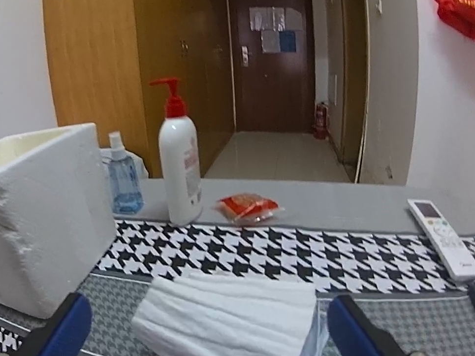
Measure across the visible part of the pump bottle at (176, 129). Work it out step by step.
True size ≈ 19.8 cm
Edges: (170, 77), (187, 224)
Size in the image = √((187 − 170)² + (224 − 77)²) = 148 px
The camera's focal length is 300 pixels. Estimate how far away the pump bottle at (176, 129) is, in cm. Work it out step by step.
Depth = focal length × true size / size in the image = 300 × 19.8 / 148 = 40.1 cm
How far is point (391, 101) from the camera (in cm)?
129.0
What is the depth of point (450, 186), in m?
1.080
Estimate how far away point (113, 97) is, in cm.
142.0
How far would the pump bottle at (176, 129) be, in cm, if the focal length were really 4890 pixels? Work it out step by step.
Depth = focal length × true size / size in the image = 4890 × 19.8 / 148 = 654.2 cm
